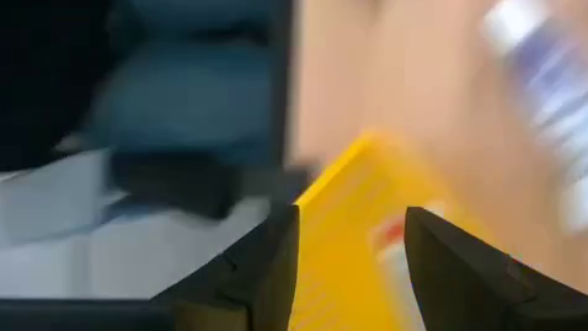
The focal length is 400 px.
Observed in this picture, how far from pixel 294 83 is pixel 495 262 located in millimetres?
194

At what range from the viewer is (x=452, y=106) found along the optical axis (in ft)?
0.637

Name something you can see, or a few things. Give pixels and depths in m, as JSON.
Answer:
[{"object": "yellow tray", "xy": [357, 261], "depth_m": 0.187}]

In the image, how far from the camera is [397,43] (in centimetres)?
21.0

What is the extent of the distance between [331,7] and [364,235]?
0.135 metres

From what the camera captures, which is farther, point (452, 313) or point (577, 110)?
point (577, 110)

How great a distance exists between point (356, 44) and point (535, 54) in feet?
0.306

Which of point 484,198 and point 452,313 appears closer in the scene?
point 452,313

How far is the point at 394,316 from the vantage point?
188mm

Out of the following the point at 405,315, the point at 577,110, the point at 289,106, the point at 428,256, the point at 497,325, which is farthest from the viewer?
the point at 289,106

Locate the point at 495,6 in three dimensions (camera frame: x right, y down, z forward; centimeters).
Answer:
(9.7, -7.6, 18.2)

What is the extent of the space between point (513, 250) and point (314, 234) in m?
0.093

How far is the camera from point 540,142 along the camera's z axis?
171 millimetres

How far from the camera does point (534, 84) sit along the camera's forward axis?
0.550 feet

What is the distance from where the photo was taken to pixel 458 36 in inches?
7.58

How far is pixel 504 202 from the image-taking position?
0.181m

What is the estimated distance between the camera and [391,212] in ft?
0.606

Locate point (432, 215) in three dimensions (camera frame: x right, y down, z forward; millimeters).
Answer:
(34, 12, 95)
